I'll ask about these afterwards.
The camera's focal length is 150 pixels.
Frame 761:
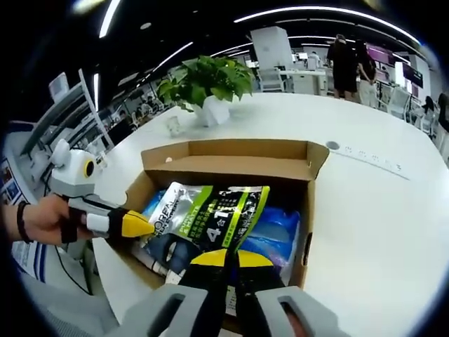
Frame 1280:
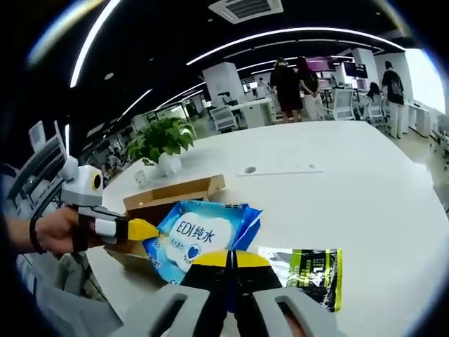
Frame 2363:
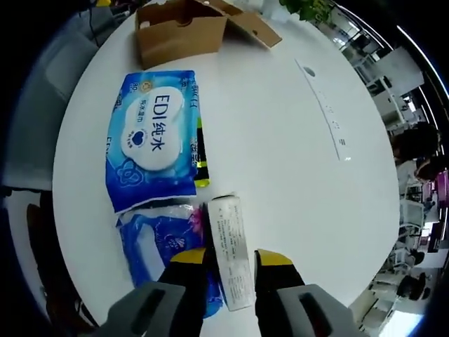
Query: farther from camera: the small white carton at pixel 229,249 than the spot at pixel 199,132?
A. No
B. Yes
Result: A
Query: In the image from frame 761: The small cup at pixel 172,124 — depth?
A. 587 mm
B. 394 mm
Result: A
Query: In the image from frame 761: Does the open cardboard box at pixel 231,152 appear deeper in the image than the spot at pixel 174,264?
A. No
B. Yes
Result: B
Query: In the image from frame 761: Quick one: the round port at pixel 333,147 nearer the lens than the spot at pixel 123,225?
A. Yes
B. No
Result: B
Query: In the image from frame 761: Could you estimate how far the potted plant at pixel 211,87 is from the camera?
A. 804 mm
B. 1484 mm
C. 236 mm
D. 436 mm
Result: D
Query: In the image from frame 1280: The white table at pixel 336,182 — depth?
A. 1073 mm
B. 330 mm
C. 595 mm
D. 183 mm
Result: B
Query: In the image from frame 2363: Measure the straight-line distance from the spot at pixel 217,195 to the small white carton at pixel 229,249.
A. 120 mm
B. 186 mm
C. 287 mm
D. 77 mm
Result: D
